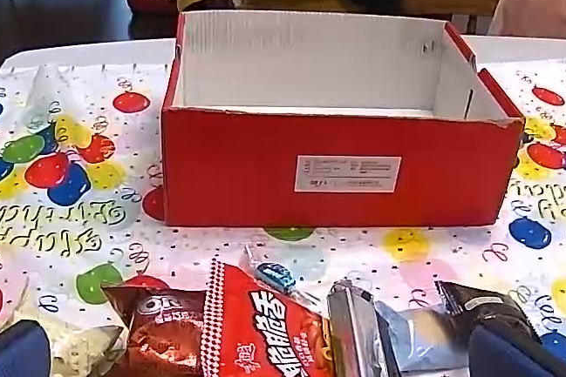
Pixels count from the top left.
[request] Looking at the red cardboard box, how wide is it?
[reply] ~10.8 in
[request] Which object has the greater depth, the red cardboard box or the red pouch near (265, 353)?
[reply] the red cardboard box
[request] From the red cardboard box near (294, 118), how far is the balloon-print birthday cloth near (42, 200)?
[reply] ~9.2 in
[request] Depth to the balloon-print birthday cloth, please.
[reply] ~21.4 in
